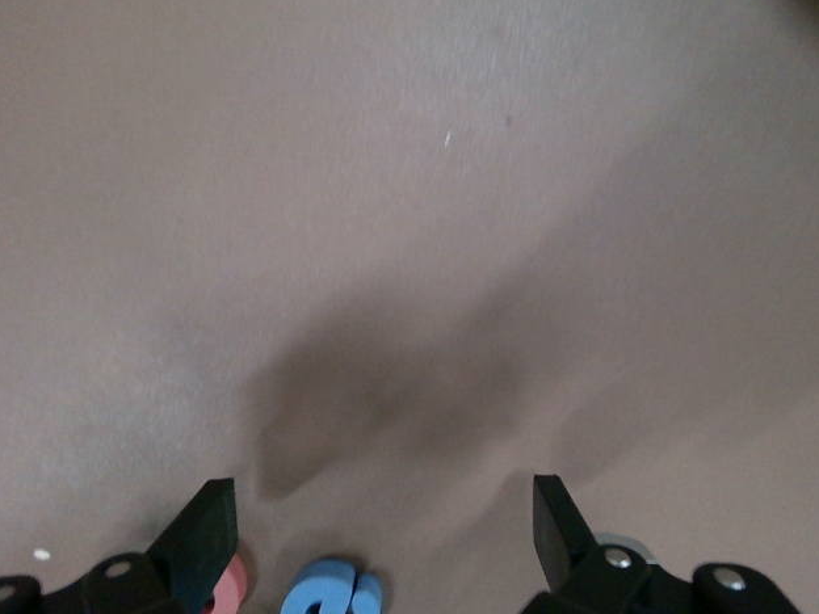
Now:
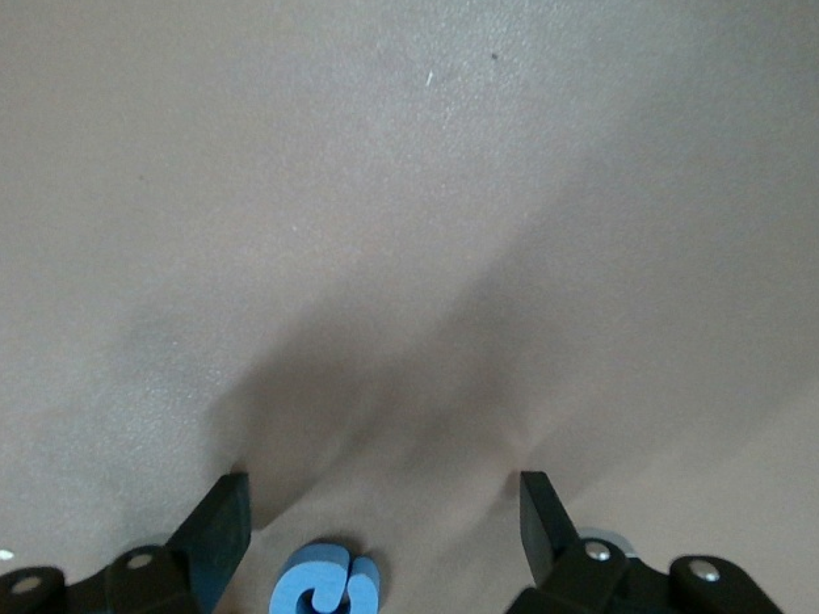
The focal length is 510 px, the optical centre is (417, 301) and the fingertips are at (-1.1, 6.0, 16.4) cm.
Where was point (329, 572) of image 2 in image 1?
[336, 587]
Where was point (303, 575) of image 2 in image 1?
[312, 589]
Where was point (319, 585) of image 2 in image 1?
[326, 599]
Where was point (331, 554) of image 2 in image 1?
[338, 570]
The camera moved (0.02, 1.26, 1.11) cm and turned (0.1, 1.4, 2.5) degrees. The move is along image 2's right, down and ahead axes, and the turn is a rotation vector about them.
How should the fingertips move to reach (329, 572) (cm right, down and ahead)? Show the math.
Same point in image 1: (336, 587)
Lens distortion: small
Corrected for the turn = (336, 587) rotated by (-0.1, -1.4, -2.5) degrees = (336, 593)
Parallax in y = 593 - 572 = 21 px
Pixels from centre = 593 - 301 = 292 px
Depth = (focal length × move down - pixels from centre × move ahead) / parallax = (510 × 1.26 - 292 × 1.11) / 21 = (642.6 - 324.12) / 21 = 318.48 / 21 = 15.2 cm
Right of the camera = (x - centre x) × depth / focal length = (329 - 417) × 15.2 / 510 = -2.6 cm
Down from the camera = (y - centre y) × depth / focal length = (572 - 301) × 15.2 / 510 = 8.1 cm
Offset = (right, down, depth) - fingertips = (-2.6, 8.1, 15.2) - (-1.1, 6.0, 16.4) = (-1.5, 2.1, -1.2) cm
Would the fingertips close on that exact spot? no
